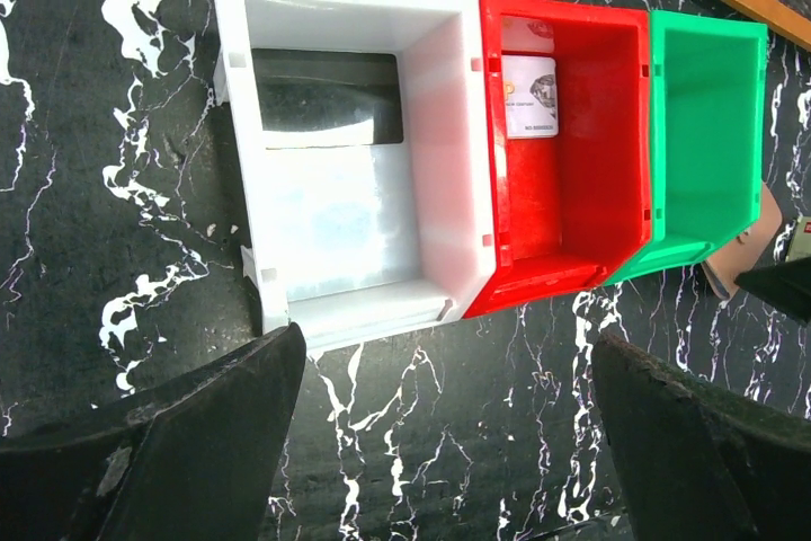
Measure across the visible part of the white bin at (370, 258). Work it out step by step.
Real span ~ 11.8 cm
Opposite edges: (242, 177), (487, 161)
Apparent span = sqrt((487 - 242)**2 + (177 - 161)**2) = 246 px
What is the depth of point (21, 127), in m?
0.223
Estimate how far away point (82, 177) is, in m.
0.236
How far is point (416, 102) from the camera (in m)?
0.291
